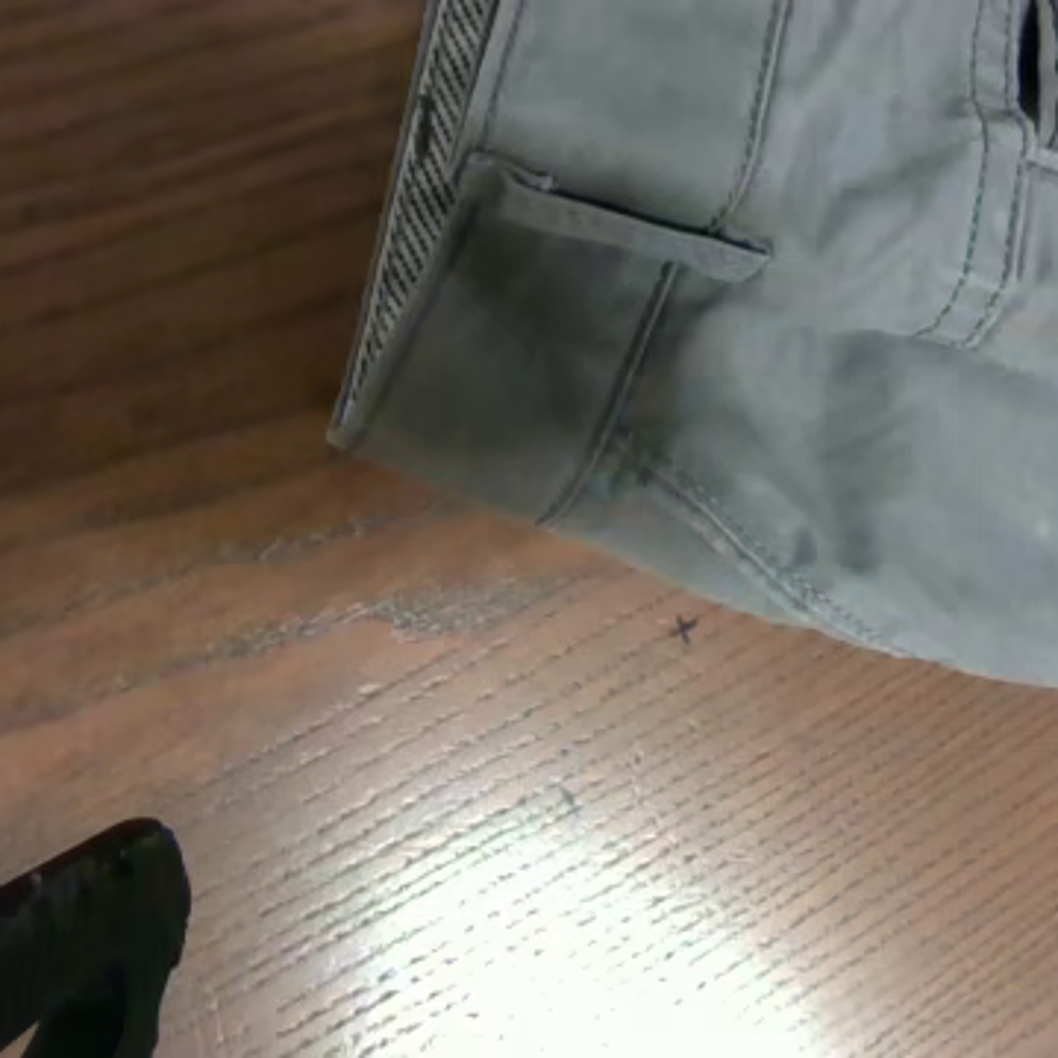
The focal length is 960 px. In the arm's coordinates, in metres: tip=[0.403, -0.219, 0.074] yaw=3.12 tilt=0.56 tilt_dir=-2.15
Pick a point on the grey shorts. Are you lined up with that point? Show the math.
Grey shorts: pixel (821, 401)
Spot straight below the gripper: (487, 722)
Gap right in the image ≈ 0.062 m
Gap up in the image ≈ 0.060 m
Image right, in the arm's axes = (cos(yaw), sin(yaw)) = (cos(3.12), sin(3.12)) = (-1.000, 0.022)
Image up, in the arm's axes = (-sin(yaw), cos(yaw)) = (-0.022, -1.000)
Move = gap right * image right + gap up * image up = 0.062 * (-1.000, 0.022) + 0.060 * (-0.022, -1.000) = (-0.063, -0.059) m
New position = tip + move = (0.403, -0.219) + (-0.063, -0.059) = (0.340, -0.278) m
Length of the move = sqrt((-0.063)^2 + (-0.059)^2) = 0.086 m
Lined up (within 0.02 m)? 0.086 >= 0.02, so no
